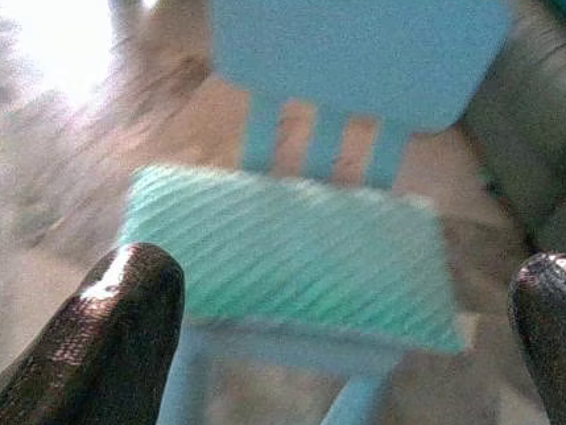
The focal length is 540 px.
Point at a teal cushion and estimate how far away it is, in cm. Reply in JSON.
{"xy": [317, 258], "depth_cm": 65.1}
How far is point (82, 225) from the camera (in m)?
1.108
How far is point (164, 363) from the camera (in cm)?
9.3
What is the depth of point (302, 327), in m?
0.635
